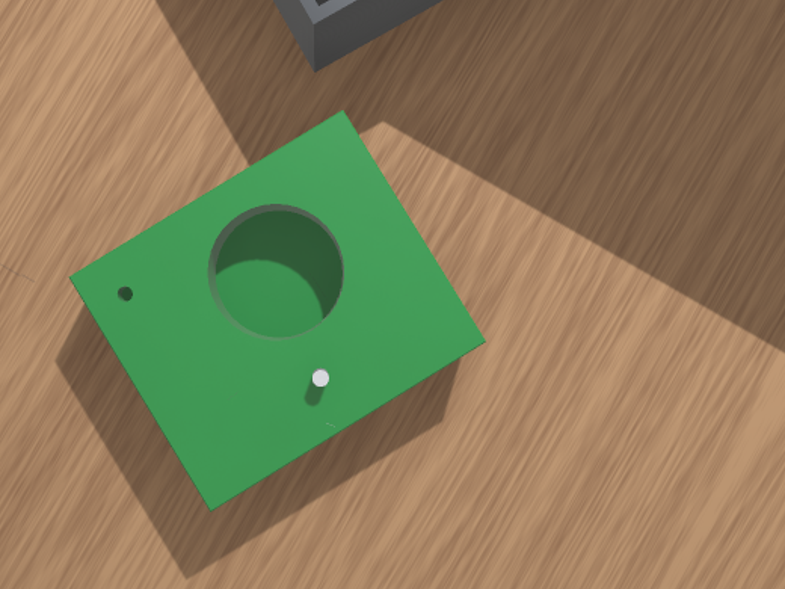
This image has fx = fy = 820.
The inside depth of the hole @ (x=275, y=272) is 22 mm.
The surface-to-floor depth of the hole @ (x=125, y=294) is 7 mm.
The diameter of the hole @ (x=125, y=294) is 5 mm.
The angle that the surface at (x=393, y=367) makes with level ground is 0°.
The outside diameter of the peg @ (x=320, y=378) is 6 mm.
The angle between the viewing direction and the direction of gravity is 5°.
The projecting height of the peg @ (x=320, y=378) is 8 mm.
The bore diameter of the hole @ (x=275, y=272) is 48 mm.
